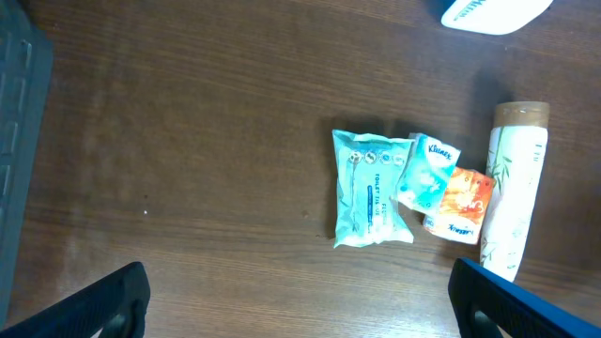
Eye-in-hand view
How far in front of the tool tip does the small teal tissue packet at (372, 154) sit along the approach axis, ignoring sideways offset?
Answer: 0.210 m
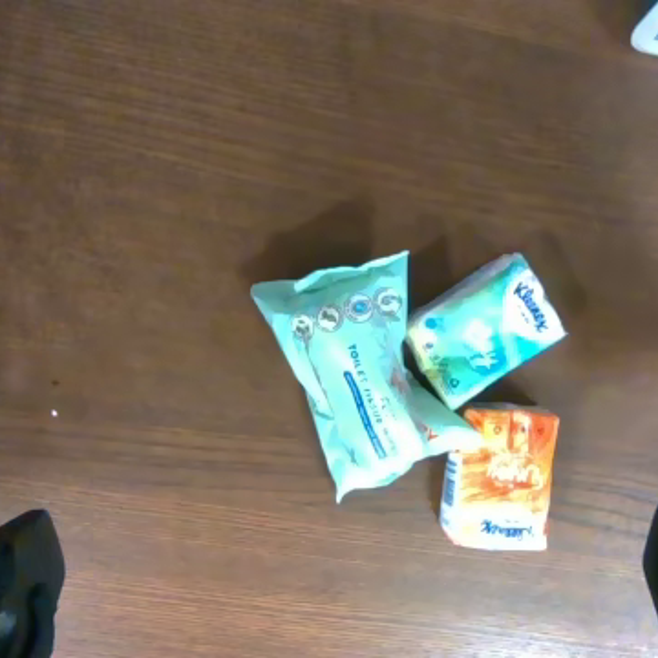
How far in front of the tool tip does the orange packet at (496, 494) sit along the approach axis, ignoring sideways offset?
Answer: 0.172 m
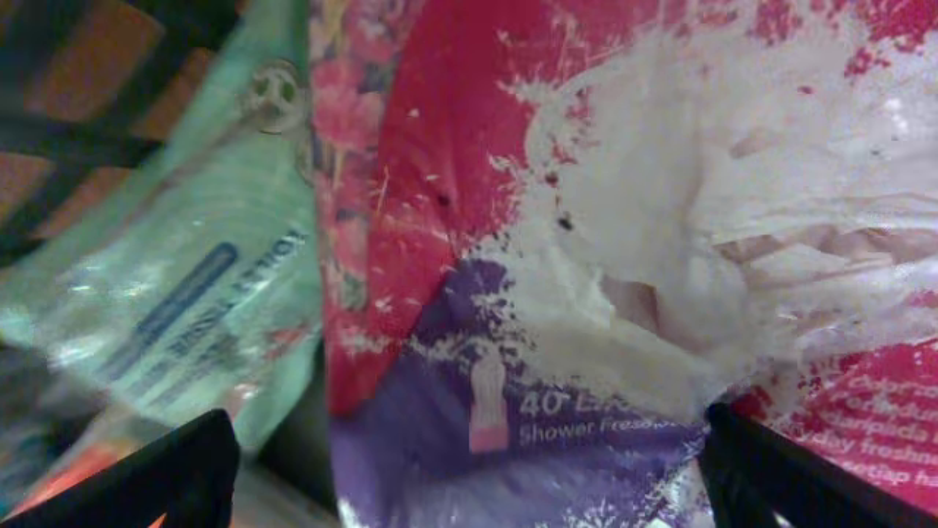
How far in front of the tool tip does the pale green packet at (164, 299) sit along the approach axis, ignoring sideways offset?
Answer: 0.017 m
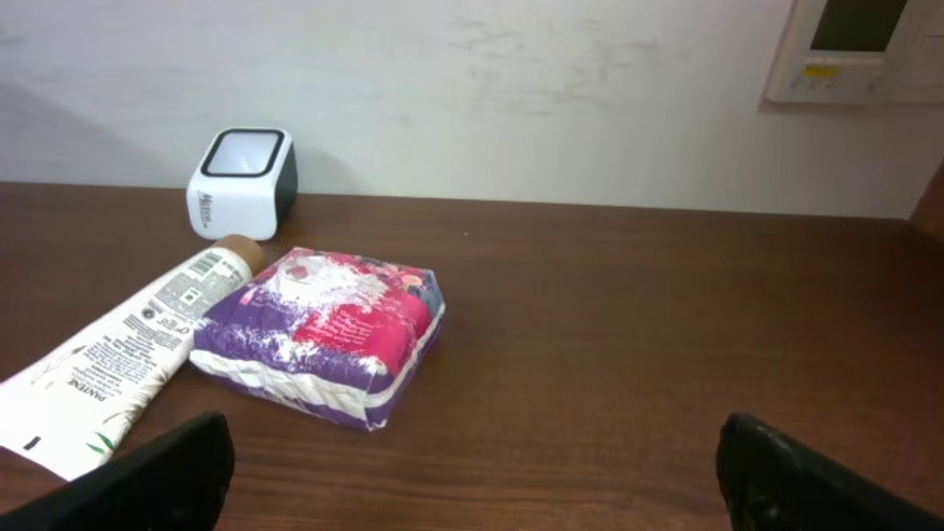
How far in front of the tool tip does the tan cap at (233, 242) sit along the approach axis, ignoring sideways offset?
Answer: 0.301 m
